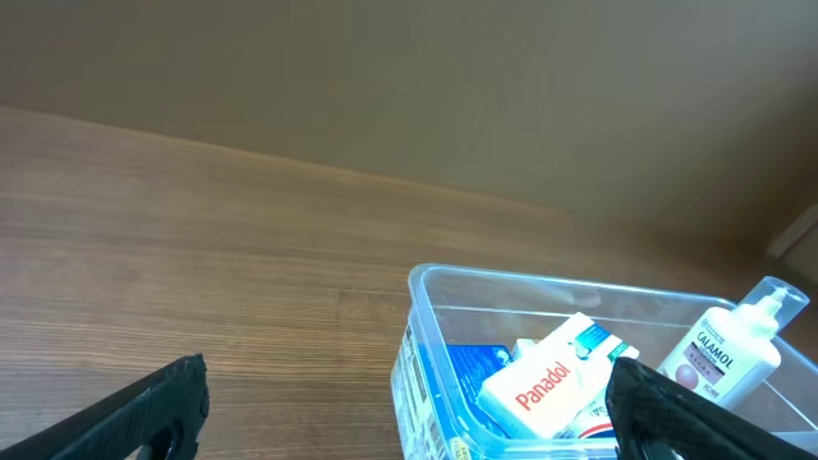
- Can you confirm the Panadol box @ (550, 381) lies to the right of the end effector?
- Yes
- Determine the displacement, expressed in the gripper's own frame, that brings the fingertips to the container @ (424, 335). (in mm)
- Right 8 millimetres; down 78 millimetres; forward 106 millimetres
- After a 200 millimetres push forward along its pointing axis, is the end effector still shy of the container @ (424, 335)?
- No
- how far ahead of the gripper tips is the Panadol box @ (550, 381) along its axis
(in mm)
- 119 millimetres
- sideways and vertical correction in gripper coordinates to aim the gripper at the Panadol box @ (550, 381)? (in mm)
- Right 87 millimetres; down 125 millimetres
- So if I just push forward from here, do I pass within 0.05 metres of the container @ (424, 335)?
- No
